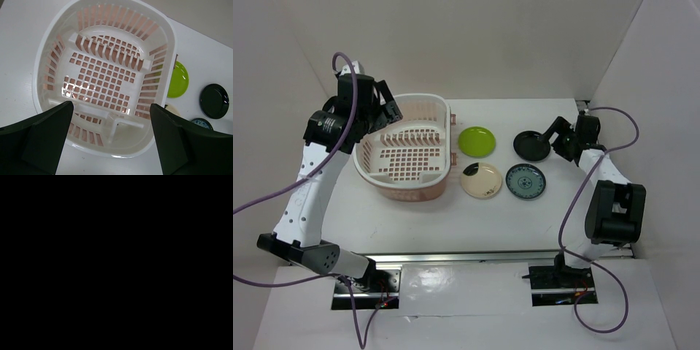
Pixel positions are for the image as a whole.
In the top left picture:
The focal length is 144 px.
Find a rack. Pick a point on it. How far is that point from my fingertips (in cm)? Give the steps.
Where the fingertips would meet: at (110, 104), depth: about 14.9 cm
Rack: at (109, 151), depth: about 33.7 cm
Ahead = object depth - fingertip depth = 33.7 - 14.9 = 18.8 cm
Right of the fingertips: about -1.0 cm
Down from the fingertips: about 13.1 cm
Straight-line distance = sqrt(ahead^2 + right^2 + down^2) = sqrt(18.8^2 + (-1.0)^2 + 13.1^2) = 22.9 cm
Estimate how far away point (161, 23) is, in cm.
42.4
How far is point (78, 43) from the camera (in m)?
0.457
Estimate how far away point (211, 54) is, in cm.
63.7
